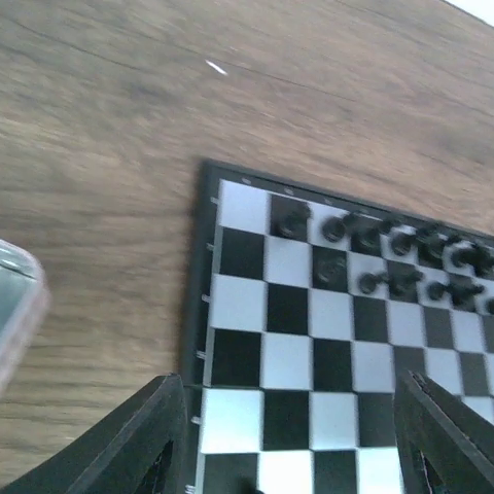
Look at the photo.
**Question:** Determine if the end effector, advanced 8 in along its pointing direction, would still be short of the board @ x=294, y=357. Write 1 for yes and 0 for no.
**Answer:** 0

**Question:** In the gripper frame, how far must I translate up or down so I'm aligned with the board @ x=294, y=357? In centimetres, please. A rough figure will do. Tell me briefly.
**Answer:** Move 9 cm down.

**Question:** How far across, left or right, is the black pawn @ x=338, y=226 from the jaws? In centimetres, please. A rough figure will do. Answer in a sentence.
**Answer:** The TCP must translate sideways to align with the black pawn @ x=338, y=226, by 3 cm right.

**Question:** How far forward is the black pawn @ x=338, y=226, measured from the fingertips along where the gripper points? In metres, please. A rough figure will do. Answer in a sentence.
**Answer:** Measured along the approach axis, the fingertips are short of the black pawn @ x=338, y=226 by 0.20 m.

